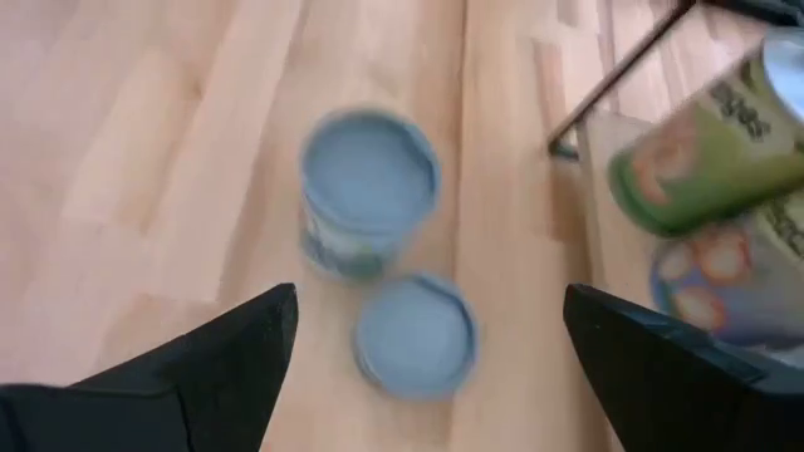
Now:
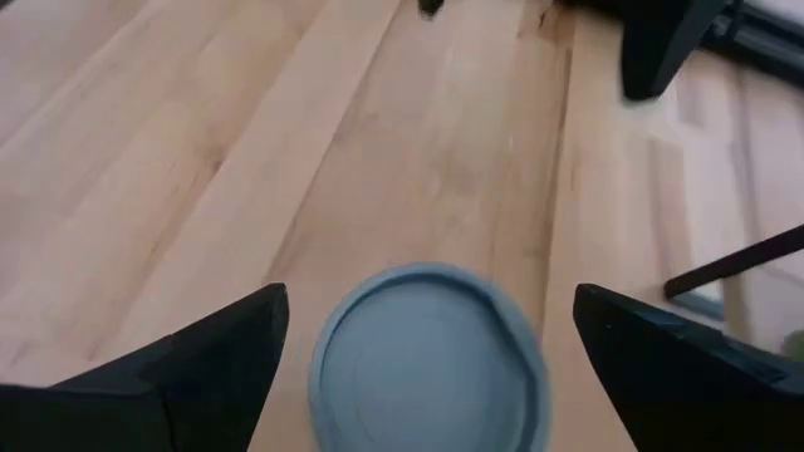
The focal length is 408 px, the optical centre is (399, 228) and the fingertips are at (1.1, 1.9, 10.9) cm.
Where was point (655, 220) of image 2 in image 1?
[539, 100]
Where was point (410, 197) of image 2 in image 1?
[351, 102]
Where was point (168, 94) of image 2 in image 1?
[147, 37]
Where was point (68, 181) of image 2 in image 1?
[85, 119]
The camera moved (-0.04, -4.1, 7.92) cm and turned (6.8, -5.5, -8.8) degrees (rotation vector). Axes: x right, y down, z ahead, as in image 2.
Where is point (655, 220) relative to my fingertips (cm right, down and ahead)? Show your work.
Match in image 1: (539, 100)
Lens distortion: small
Without the rotation = (539, 100) rotated by (-6.8, 5.5, 8.8) degrees = (595, 173)
Disparity in x = 595 - 655 = -60 px
Pixels from centre = 595 - 399 = 196 px
Depth = (focal length · move right - pixels from centre · move ahead) / disparity = (408 · (-0.04) - 196 · 7.92) / (-60) = (-16.32 - 1552.32) / (-60) = -1568.64 / (-60) = 26.1 cm
Right of the camera ≈ 16.5 cm
Down from the camera ≈ -0.5 cm
Offset = (right, down, depth) - fingertips = (16.5, -0.5, 26.1) - (1.1, 1.9, 10.9) = (15.4, -2.4, 15.2) cm
Is that point where the fingertips would close? no
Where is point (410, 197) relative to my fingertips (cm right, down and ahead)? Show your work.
Match in image 1: (351, 102)
Lens distortion: small
Without the rotation = (351, 102) rotated by (-6.8, 5.5, 8.8) degrees = (407, 151)
Disparity in y = 151 - 197 = -46 px
Pixels from centre = 151 - 228 = -77 px
Depth = (focal length · move down - pixels from centre · move ahead) / disparity = (408 · (-4.1) - (-77) · 7.92) / (-46) = (-1672.8 - (-609.84)) / (-46) = -1062.96 / (-46) = 23.1 cm
Right of the camera = (x - centre x) · depth / focal length = (410 - 399) · 23.1 / 408 = 0.6 cm
Down from the camera = (y - centre y) · depth / focal length = (197 - 228) · 23.1 / 408 = -1.8 cm
Offset = (right, down, depth) - fingertips = (0.6, -1.8, 23.1) - (1.1, 1.9, 10.9) = (-0.5, -3.7, 12.2) cm
Is that point where the fingertips would close? no
